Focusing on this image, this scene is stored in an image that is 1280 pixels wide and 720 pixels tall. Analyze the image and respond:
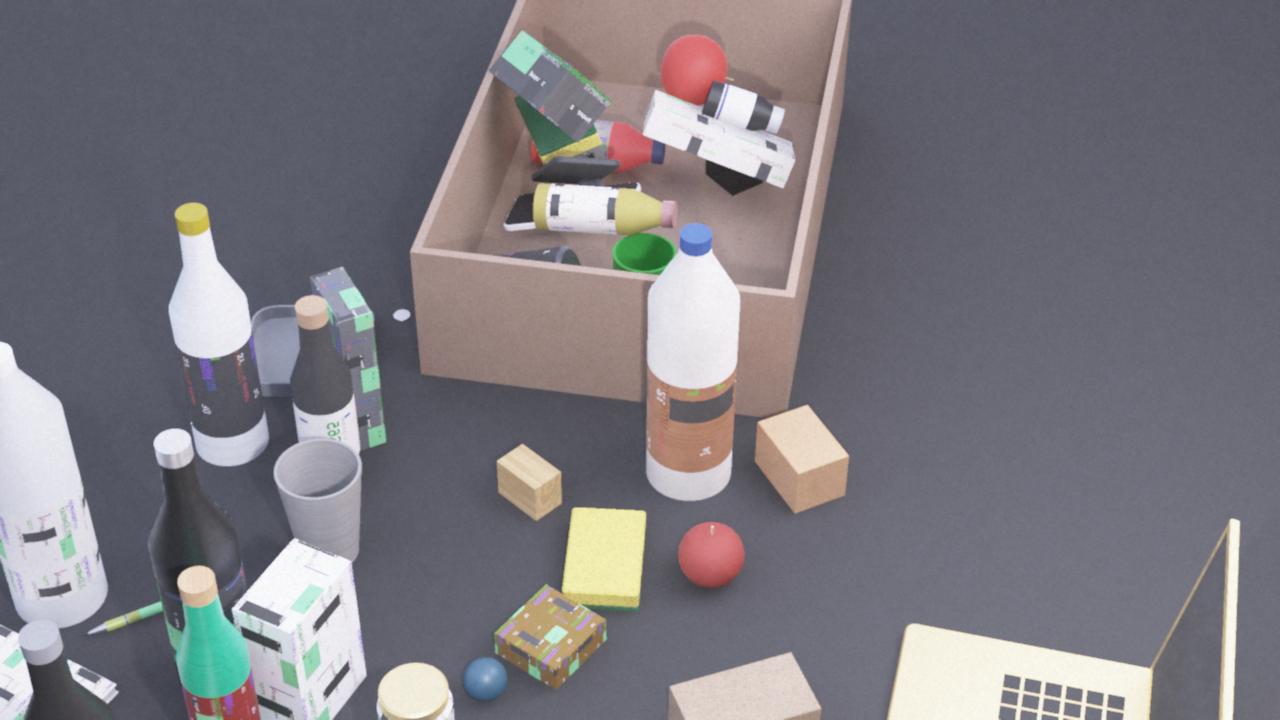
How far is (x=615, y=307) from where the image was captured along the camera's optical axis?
6.752 ft

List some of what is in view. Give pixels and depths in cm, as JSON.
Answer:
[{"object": "box", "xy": [718, 140], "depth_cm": 229.1}]

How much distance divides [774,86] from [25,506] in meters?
1.156

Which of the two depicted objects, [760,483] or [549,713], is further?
[760,483]

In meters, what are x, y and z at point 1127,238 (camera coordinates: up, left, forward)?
(0.144, -0.578, 2.358)

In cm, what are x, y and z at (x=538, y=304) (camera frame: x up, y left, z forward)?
(5.8, 10.6, 207.4)

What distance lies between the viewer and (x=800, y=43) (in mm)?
2500

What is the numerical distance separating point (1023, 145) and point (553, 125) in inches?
23.94

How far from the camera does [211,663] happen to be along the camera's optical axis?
1.671m

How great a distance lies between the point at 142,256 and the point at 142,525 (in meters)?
0.438

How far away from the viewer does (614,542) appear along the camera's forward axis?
1951mm

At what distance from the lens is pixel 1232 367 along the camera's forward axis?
2.187m

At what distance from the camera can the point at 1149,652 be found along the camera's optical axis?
1.884 m

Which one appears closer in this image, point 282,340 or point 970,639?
point 970,639

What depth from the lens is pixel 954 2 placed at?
274.9 centimetres

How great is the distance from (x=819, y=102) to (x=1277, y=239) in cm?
59.1

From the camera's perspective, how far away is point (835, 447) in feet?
6.583

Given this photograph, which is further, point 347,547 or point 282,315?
point 282,315
